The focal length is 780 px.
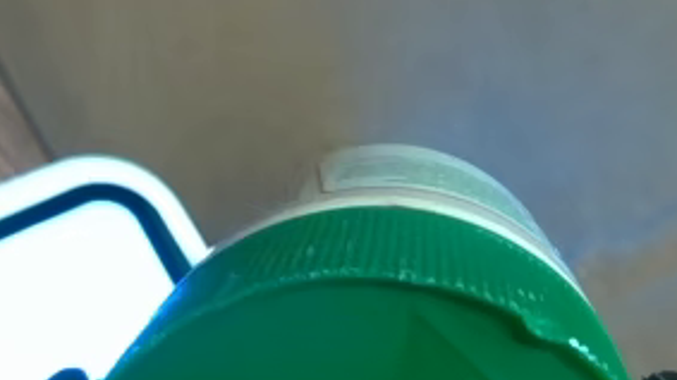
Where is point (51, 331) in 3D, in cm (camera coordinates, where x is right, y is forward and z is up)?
(-6.4, 18.1, -3.1)

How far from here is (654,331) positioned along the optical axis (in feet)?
0.63

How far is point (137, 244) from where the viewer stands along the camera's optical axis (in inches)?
7.71

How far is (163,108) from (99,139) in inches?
1.45

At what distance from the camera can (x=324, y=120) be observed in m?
0.23

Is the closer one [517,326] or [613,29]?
[517,326]

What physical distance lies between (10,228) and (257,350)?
135mm

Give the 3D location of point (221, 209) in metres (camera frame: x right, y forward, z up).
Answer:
(-0.039, 0.267, -0.006)

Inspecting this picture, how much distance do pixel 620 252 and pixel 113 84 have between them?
0.18 meters

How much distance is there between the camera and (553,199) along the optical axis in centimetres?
19.9

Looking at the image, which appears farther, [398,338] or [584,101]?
[584,101]

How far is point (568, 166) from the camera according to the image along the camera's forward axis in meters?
0.20

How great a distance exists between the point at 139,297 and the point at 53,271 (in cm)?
2.1

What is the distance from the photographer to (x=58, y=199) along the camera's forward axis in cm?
19.1

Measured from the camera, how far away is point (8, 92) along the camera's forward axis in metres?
0.30

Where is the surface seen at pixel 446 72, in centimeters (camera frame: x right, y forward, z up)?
(2.9, 20.8, 3.2)

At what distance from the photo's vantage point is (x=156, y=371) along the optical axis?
6.9 centimetres

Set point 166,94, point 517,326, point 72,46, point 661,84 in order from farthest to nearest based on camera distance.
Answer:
point 72,46 > point 166,94 > point 661,84 > point 517,326

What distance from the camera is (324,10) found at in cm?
22.6

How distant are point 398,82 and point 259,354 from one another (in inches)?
6.23

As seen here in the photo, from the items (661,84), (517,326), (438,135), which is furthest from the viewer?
(438,135)

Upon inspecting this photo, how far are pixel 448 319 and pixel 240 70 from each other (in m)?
0.19

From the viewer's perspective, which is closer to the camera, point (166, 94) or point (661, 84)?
point (661, 84)
